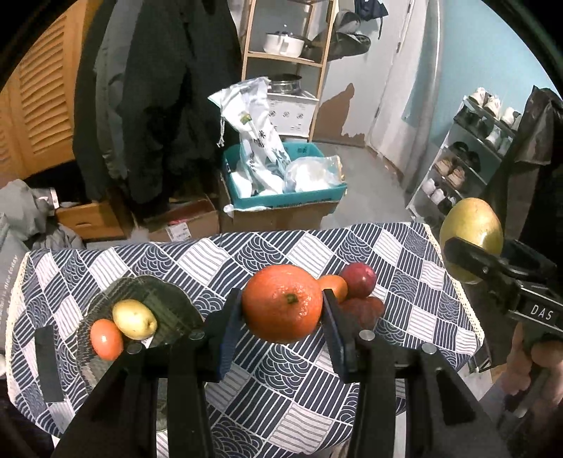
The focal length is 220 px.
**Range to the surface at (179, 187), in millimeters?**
Approximately 813 mm

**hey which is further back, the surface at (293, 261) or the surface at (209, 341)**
The surface at (293, 261)

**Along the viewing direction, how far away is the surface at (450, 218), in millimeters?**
Approximately 130 mm

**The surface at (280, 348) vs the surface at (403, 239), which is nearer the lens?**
The surface at (280, 348)

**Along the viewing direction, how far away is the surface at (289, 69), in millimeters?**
Approximately 790 mm

